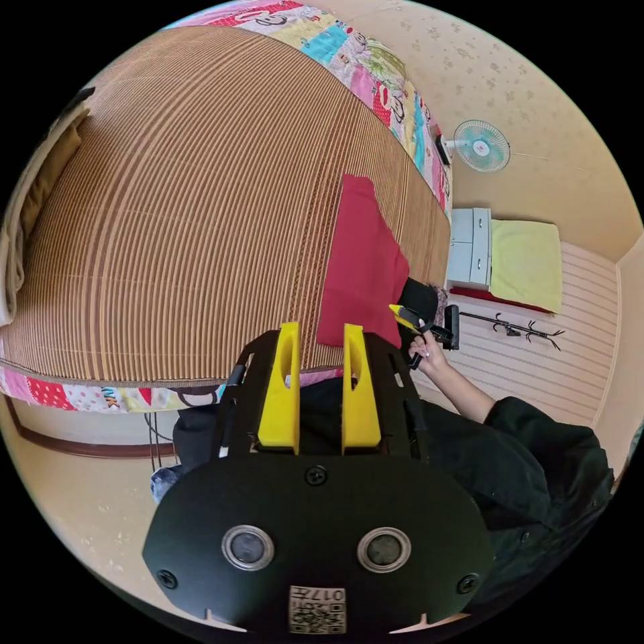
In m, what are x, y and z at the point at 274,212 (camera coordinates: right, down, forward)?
(-0.088, -0.195, 0.276)

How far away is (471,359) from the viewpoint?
205.3cm

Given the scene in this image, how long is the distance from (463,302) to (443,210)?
1701 millimetres

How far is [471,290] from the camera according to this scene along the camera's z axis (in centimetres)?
190.5

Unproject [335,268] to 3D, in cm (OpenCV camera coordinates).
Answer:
(1.8, -12.1, 37.1)

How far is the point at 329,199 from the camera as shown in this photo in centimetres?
34.2

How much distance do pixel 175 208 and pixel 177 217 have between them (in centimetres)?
1.3

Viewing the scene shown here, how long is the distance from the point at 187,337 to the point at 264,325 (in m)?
0.126

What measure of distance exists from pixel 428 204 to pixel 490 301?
194.5 centimetres

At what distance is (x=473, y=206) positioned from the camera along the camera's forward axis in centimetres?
153.8

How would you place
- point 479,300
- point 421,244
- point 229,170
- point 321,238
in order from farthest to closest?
point 479,300 > point 421,244 > point 321,238 > point 229,170

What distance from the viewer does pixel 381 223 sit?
427 millimetres

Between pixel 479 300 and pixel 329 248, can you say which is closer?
pixel 329 248

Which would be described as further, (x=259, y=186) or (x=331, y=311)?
(x=331, y=311)

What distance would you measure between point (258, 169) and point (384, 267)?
362 millimetres

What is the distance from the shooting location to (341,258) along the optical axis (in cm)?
37.3

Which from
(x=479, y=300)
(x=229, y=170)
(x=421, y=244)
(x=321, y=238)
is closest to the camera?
(x=229, y=170)

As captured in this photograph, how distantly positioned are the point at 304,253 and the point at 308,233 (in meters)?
0.041

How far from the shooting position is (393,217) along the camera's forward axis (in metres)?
0.521

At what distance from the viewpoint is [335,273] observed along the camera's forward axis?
37.3 centimetres

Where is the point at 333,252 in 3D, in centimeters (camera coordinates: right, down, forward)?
(1.4, -15.3, 36.2)

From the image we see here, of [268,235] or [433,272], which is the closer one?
[268,235]

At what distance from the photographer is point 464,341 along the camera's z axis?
2142 millimetres
